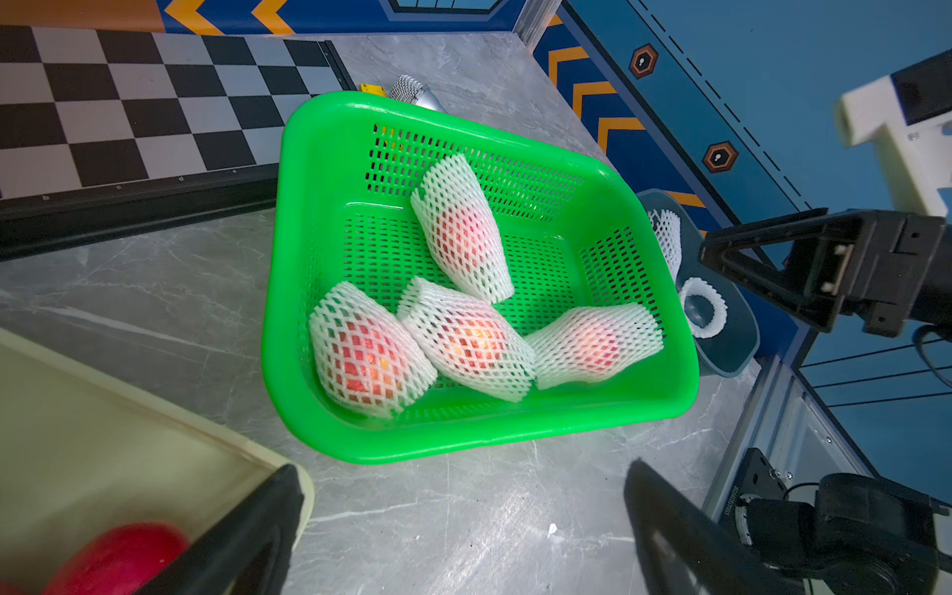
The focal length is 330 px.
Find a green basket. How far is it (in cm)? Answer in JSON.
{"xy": [362, 143], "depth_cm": 29.7}
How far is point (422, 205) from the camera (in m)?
0.326
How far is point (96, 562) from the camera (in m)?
0.155
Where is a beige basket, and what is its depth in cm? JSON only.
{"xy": [110, 459], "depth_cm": 20.4}
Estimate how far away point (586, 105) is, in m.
0.656
